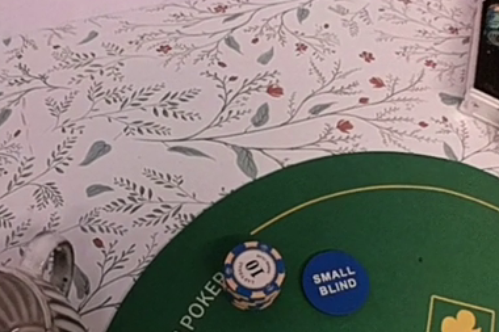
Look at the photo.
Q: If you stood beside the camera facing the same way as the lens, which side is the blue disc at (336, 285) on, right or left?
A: right
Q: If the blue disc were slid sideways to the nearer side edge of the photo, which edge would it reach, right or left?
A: right
